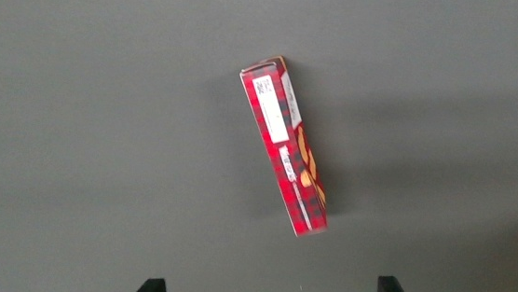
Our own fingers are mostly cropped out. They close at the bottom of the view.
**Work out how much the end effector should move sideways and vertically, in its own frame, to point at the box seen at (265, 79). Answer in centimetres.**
Left: 1.9 cm, up: 10.3 cm.

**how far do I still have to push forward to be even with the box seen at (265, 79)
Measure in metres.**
Approximately 0.253 m.

